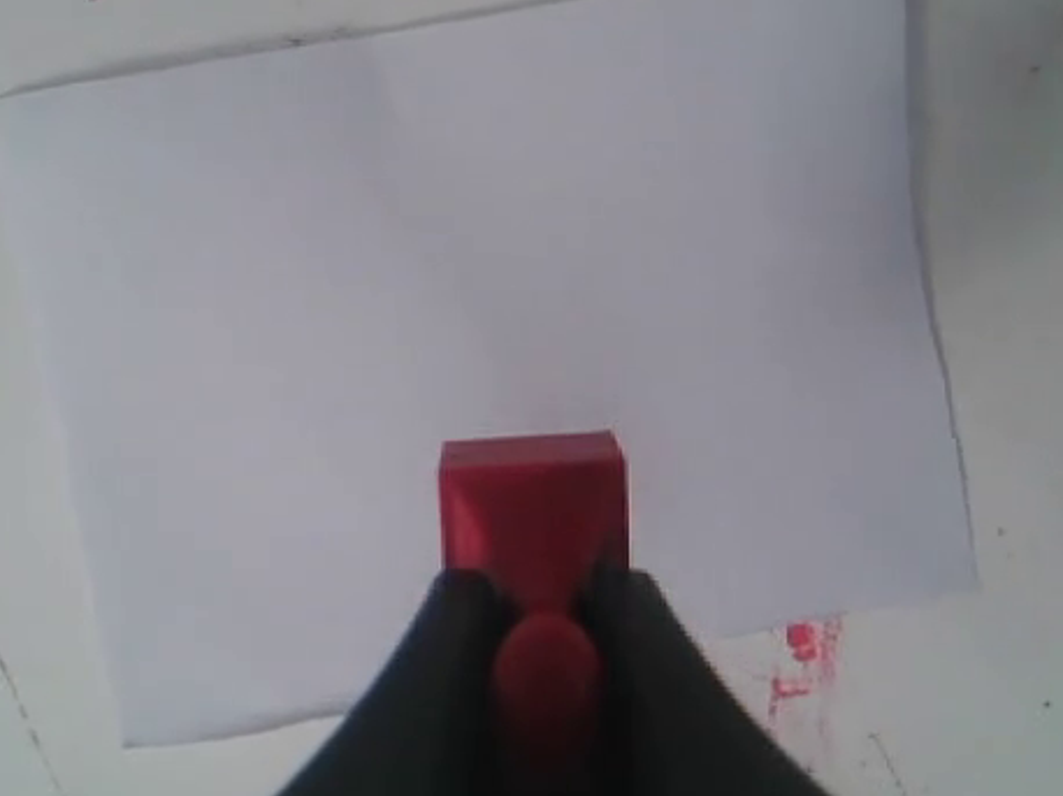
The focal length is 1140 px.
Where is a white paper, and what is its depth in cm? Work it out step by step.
Position in the image: (481, 240)
Endpoints: (61, 418), (926, 271)
Size in pixels = √((926 - 61)² + (418 - 271)²) = 877 px
Actual size ≈ 14.1 cm
Depth = focal length × actual size / size in pixels = 1140 × 14.1 / 877 = 18.3 cm
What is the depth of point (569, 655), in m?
0.102
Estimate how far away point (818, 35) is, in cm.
18.1
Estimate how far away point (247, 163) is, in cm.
18.1
